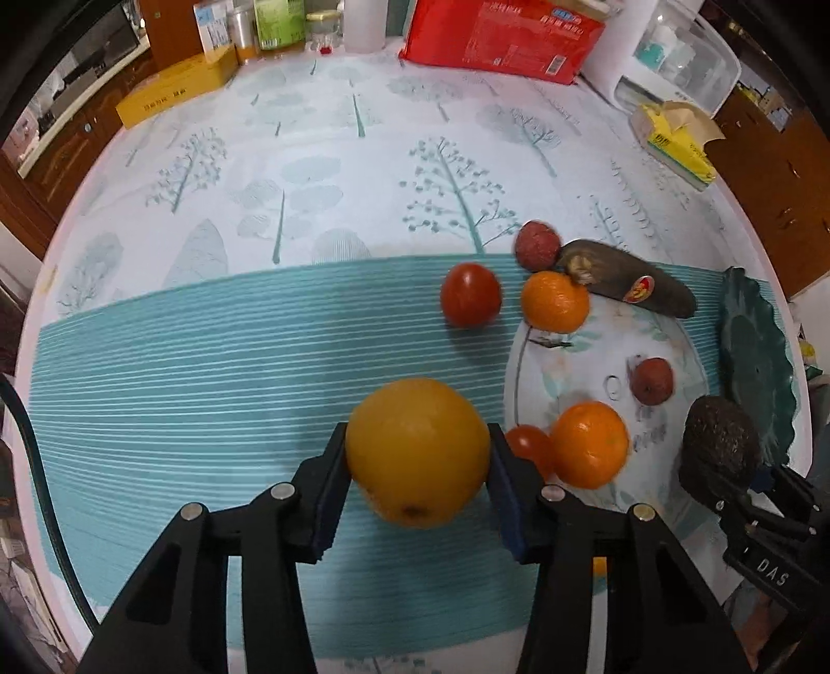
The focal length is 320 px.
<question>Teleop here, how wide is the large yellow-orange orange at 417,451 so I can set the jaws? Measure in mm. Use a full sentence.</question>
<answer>To fit around the large yellow-orange orange at 417,451, the fingers should spread 44 mm.</answer>
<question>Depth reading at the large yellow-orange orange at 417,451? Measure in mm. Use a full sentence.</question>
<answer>Relative to the camera, the large yellow-orange orange at 417,451 sits at a depth of 87 mm.</answer>
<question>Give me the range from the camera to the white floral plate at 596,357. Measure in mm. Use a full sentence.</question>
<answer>The white floral plate at 596,357 has a depth from the camera of 178 mm.</answer>
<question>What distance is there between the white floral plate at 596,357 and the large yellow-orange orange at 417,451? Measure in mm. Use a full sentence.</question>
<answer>The direct distance between the white floral plate at 596,357 and the large yellow-orange orange at 417,451 works out to 148 mm.</answer>
